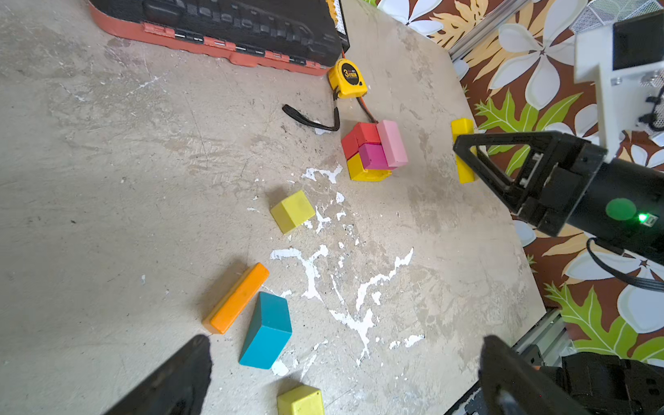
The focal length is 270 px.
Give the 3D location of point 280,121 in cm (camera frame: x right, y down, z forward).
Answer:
(-6.5, -10.2, 34.6)

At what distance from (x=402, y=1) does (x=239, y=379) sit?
76.7 cm

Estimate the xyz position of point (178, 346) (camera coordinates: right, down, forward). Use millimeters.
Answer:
(-119, 101, 223)

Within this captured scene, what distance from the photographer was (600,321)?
1.954 ft

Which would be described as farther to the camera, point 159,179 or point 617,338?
point 617,338

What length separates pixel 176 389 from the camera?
7.7 cm

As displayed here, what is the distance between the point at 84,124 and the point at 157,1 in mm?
116

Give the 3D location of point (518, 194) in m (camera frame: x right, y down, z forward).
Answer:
(0.153, -0.010, 0.215)

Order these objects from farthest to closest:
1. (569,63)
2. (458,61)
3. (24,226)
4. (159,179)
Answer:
1. (458,61)
2. (569,63)
3. (159,179)
4. (24,226)

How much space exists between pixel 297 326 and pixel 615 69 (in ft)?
1.062

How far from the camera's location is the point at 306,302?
294 mm

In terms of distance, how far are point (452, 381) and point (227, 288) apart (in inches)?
13.14

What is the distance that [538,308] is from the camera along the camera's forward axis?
0.607 m

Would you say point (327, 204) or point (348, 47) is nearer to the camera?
point (327, 204)

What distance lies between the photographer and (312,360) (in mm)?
280

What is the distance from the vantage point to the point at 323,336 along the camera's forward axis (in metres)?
0.294

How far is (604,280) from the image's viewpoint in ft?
1.927

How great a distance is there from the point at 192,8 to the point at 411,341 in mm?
425

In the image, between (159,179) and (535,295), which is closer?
(159,179)

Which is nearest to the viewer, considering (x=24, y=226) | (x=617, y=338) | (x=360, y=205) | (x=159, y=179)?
(x=24, y=226)

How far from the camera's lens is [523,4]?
0.689 meters

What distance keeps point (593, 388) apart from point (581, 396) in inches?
0.73

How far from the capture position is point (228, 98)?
0.313 metres
